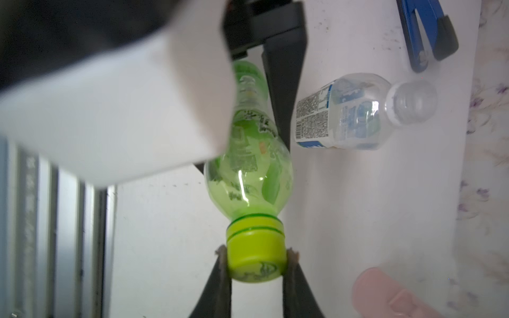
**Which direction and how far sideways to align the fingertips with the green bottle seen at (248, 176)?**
0.2 inches left

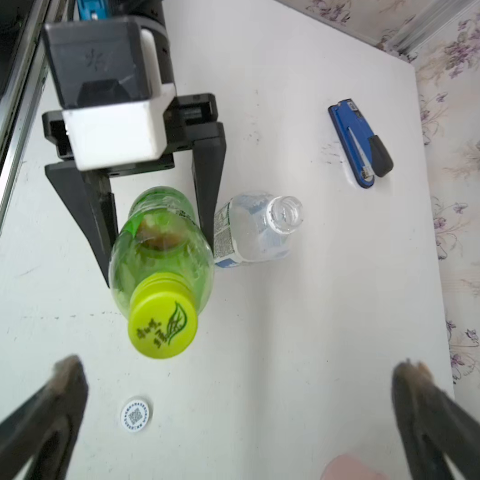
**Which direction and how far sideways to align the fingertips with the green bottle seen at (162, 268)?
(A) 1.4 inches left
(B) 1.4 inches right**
(A)

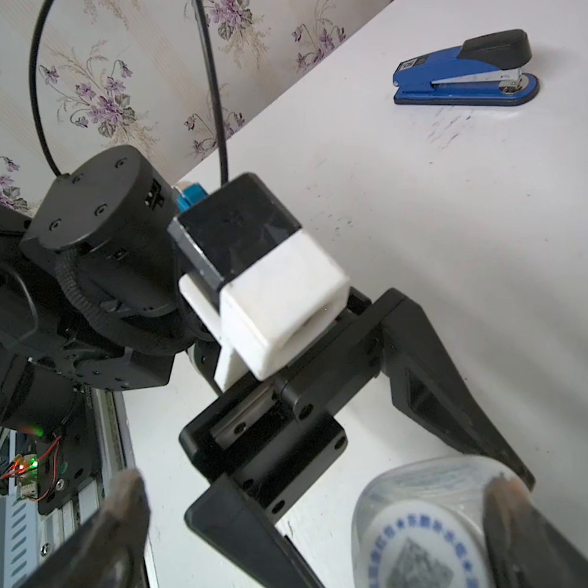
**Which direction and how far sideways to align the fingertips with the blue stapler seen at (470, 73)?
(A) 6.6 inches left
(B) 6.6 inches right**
(B)

